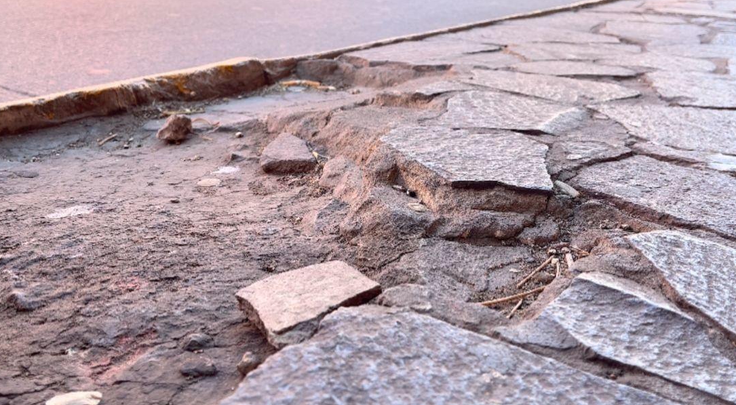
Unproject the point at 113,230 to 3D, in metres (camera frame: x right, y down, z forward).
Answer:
(-0.50, 0.06, 1.40)

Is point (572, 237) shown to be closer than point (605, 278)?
No

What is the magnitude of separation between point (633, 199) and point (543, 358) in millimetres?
590

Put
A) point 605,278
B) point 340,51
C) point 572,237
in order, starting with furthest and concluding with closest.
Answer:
point 340,51 → point 572,237 → point 605,278

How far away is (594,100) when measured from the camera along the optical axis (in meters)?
2.18

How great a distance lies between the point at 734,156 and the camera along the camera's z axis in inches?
67.4

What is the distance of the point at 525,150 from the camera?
161cm

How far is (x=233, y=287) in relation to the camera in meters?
1.18

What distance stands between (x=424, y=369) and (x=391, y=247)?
413mm

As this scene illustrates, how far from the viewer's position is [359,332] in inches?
36.6

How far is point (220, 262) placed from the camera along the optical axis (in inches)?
49.8

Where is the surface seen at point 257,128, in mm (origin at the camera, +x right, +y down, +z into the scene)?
(-327, -219, 2116)

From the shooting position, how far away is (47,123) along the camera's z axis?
6.93ft

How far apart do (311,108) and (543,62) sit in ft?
3.67

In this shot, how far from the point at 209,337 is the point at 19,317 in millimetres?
320

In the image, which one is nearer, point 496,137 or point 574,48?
point 496,137

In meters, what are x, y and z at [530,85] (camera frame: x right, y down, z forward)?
(0.53, -0.38, 2.35)

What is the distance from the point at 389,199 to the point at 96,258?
0.56m

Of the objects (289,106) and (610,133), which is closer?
(610,133)

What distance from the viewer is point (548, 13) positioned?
459 cm

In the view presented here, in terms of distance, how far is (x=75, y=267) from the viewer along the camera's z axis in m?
1.25

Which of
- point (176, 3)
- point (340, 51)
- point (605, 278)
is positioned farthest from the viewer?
point (176, 3)

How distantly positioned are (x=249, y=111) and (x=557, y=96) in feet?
3.20
